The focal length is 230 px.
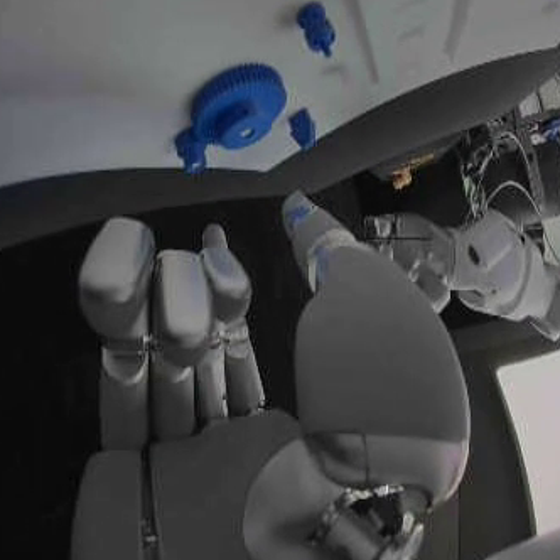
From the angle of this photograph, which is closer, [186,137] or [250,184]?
[186,137]

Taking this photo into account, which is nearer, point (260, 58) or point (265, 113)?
point (260, 58)

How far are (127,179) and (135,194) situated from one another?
0.038 metres

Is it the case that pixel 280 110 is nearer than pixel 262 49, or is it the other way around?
pixel 262 49

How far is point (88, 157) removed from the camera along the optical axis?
99mm

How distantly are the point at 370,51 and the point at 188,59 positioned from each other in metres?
0.113

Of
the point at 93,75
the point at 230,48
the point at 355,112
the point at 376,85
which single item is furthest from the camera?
the point at 355,112

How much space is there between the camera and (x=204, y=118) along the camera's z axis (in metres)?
0.112

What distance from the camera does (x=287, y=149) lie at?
0.254m

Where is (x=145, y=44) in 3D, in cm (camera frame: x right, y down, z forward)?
(-5.1, -7.4, 6.0)

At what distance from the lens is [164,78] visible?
0.082m

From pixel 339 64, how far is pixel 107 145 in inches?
6.05

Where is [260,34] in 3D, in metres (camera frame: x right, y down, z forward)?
(-0.007, -0.092, 0.083)

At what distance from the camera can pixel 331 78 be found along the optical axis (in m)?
0.139

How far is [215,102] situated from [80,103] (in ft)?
0.220

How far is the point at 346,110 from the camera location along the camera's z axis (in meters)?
0.200

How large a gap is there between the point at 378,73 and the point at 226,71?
0.122 meters

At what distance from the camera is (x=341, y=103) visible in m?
0.183

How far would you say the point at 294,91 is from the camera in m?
0.143

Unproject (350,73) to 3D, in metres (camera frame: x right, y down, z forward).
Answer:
(0.053, -0.121, 0.138)

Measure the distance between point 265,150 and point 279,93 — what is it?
12.1cm

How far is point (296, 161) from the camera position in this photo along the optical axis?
1.108 feet

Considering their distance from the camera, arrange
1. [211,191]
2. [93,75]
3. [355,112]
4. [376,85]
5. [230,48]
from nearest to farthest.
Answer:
[93,75]
[230,48]
[376,85]
[355,112]
[211,191]
